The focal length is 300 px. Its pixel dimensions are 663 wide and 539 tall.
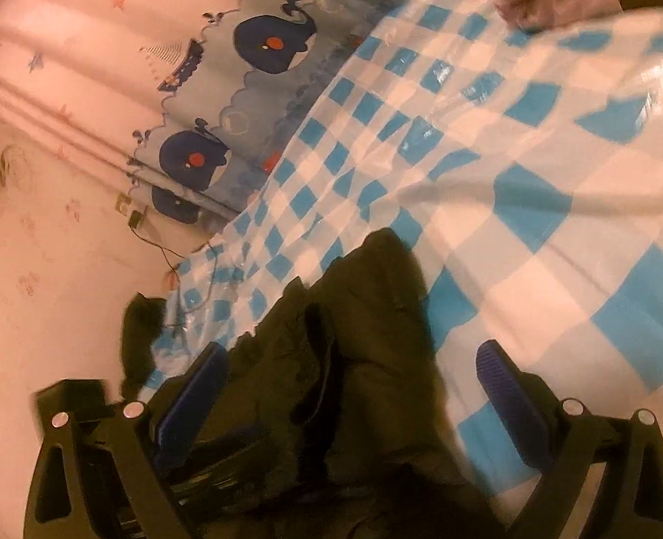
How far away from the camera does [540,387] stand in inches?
2.89

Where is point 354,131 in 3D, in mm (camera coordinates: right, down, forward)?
(41, -260, 531)

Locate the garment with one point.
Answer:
(375, 325)

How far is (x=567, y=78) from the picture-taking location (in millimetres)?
181

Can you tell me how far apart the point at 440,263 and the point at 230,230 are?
2.361 ft

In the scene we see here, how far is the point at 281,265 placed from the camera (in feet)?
1.917

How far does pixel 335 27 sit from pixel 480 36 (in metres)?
0.556

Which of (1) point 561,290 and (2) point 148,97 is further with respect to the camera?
(2) point 148,97

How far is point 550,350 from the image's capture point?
5.39 inches

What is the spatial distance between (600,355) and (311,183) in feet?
1.859

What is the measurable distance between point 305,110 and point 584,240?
0.865 metres

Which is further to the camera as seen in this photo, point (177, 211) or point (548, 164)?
point (177, 211)

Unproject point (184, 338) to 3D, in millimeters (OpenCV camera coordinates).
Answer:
(-392, 183, 729)

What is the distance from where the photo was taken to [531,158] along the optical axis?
0.193 meters

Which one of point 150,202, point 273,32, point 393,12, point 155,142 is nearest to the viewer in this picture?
point 393,12

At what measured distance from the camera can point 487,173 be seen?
0.231 m

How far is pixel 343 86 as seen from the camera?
566 millimetres

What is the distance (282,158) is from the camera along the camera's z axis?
685 millimetres
